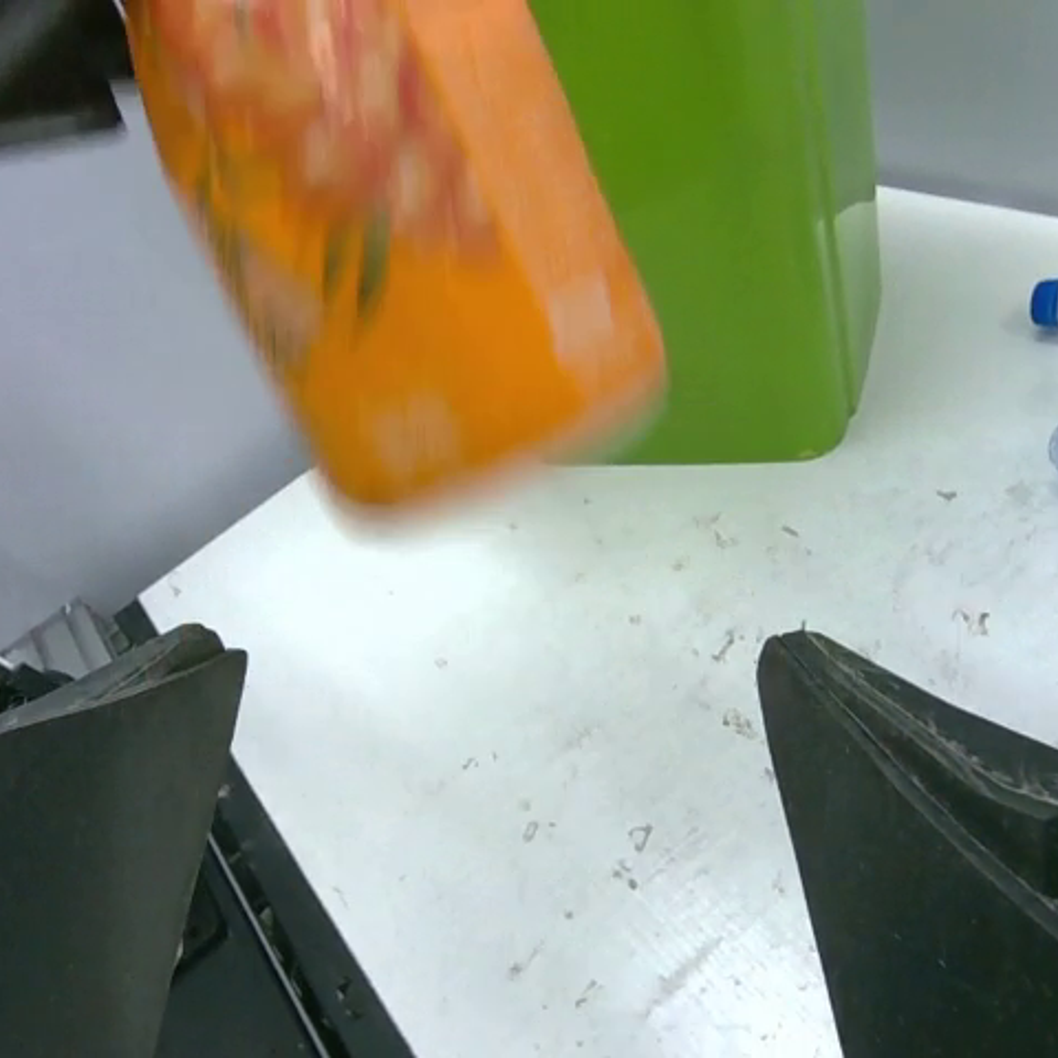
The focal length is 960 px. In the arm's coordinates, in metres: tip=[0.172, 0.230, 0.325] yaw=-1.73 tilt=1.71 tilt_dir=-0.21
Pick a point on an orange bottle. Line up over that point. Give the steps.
Orange bottle: pixel (362, 122)
Spot straight below the gripper: (496, 644)
Error right in the image ~ 0.009 m, ignoring height (the point only appears left of the landing spot because of the viewpoint)
Error up in the image ~ 0.024 m
Image right, in the arm's axes = (cos(yaw), sin(yaw)) = (cos(-1.73), sin(-1.73)) = (-0.159, -0.987)
Image up, in the arm's axes = (-sin(yaw), cos(yaw)) = (0.987, -0.159)
Move = error right * image right + error up * image up = 0.009 * (-0.159, -0.987) + 0.024 * (0.987, -0.159) = (0.022, -0.013) m
Goal = tip + move = (0.172, 0.230) + (0.022, -0.013) = (0.194, 0.217) m
Distance to move = sqrt(0.022**2 + (-0.013)**2) = 0.026 m
Already lined up (within 0.02 m)? 0.026 >= 0.02, so no
